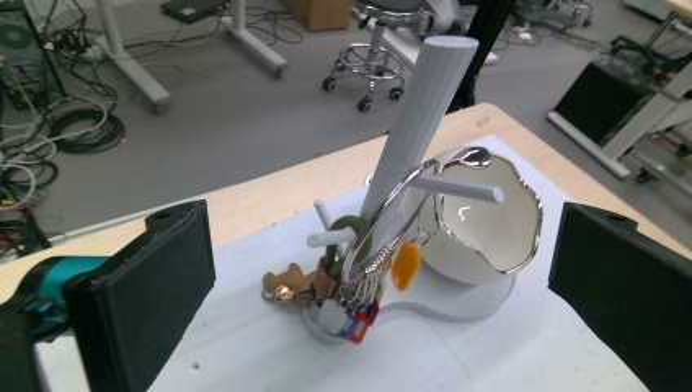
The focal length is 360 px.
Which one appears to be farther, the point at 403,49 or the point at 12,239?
the point at 403,49

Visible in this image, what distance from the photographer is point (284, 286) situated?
0.320 meters

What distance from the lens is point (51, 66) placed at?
1213mm

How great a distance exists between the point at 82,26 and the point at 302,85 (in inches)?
38.23

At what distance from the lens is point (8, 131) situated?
115.0 centimetres

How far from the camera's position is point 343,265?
24.2cm

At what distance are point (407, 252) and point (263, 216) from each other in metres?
0.211

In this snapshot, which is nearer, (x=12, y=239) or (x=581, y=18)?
(x=12, y=239)

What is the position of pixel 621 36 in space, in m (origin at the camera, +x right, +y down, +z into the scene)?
(2.462, -1.426, 3.151)

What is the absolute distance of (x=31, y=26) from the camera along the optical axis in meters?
1.130

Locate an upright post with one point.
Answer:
[425, 115]

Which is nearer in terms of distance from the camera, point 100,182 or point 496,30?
point 100,182

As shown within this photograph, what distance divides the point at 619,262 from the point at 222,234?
13.93 inches

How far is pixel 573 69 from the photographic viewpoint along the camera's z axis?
8.305 feet

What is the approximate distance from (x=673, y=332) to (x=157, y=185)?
1289mm

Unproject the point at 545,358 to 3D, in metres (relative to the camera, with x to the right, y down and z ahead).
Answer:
(0.192, 0.156, 0.338)

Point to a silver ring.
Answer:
(392, 213)

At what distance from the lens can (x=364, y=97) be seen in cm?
164.9

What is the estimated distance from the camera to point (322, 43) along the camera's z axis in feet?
6.591
